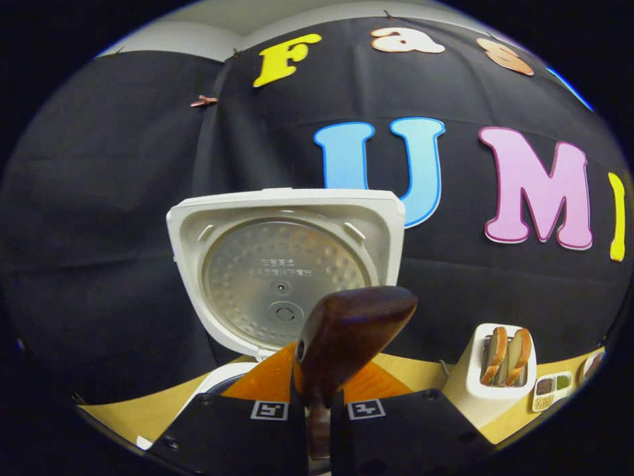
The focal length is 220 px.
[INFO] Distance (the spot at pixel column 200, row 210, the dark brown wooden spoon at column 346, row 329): 7.0 in
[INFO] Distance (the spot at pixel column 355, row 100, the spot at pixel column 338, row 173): 9.6 in
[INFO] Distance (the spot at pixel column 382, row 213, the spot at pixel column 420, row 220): 12.1 in
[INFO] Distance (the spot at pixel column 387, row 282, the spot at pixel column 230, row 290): 6.7 in
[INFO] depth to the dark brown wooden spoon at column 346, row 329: 2.3 in
